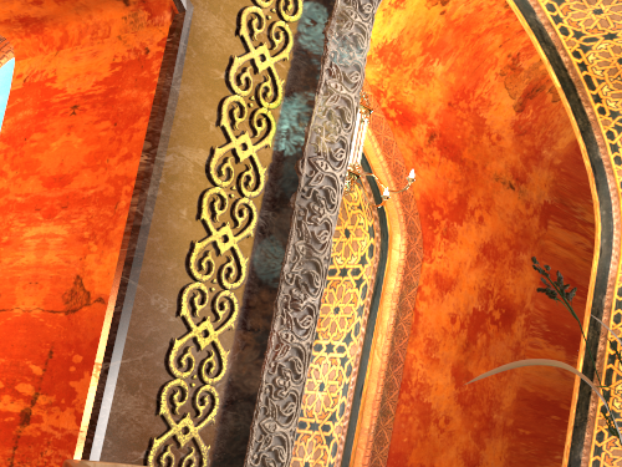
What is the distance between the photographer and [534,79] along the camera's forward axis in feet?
32.2

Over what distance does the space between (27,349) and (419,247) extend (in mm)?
5623

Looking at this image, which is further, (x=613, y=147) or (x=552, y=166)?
(x=552, y=166)

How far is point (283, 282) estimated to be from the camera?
3985 millimetres

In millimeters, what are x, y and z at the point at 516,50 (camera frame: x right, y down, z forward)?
(1806, -1642, 9488)

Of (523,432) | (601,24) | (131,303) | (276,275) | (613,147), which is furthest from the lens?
(523,432)

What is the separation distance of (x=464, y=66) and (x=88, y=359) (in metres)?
6.34

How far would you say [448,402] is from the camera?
950 cm

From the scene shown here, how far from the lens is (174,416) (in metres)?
3.78

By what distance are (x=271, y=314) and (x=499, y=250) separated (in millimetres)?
6272

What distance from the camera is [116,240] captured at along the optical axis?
3764 millimetres

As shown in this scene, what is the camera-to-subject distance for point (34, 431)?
381cm

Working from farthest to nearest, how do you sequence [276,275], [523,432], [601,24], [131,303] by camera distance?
[523,432], [601,24], [276,275], [131,303]

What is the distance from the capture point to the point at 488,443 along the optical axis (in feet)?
32.4

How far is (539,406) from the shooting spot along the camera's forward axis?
1042 cm

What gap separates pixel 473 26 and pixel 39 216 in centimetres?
573

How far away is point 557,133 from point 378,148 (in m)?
2.40

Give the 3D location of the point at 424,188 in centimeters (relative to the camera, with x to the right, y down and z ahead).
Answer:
(99, -39, 936)

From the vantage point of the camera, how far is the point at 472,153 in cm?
979

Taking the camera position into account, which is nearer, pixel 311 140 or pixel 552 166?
pixel 311 140

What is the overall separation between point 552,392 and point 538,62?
335 cm

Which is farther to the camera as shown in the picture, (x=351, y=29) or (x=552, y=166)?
(x=552, y=166)

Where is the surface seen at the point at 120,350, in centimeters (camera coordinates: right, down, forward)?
(-61, 39, 366)
